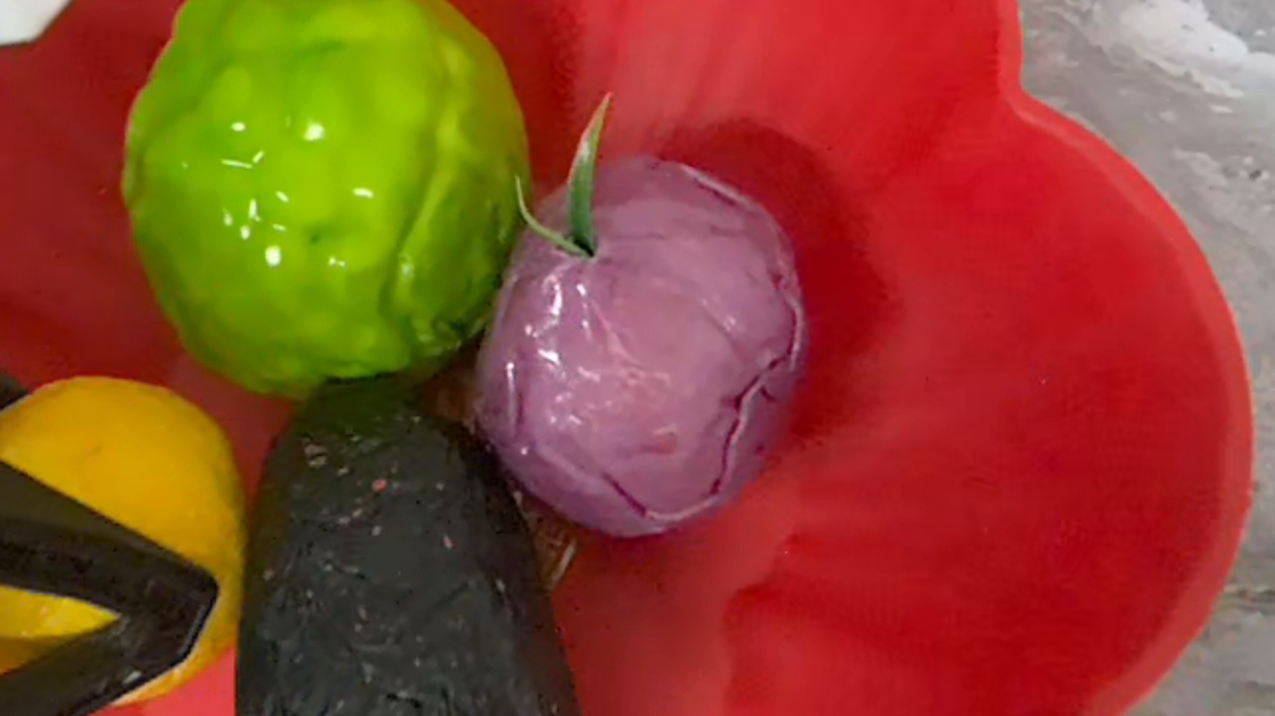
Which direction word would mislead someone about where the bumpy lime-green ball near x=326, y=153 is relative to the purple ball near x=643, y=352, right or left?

Right

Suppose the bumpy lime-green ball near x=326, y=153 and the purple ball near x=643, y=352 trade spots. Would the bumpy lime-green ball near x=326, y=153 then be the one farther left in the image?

No

